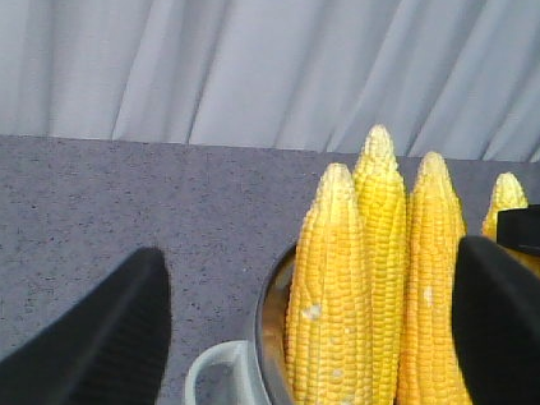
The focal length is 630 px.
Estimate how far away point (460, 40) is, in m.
0.785
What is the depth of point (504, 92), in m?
0.879
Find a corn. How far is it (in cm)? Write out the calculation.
Location: (328, 349)
Endpoints: (287, 311), (369, 311)
Size in the image = 369 - 287 = 82 px
Actual size ≈ 4.5 cm
Distance from the camera = focal length · actual size / size in the image = 630 · 4.5 / 82 = 34.6 cm
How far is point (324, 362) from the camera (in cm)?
33.7
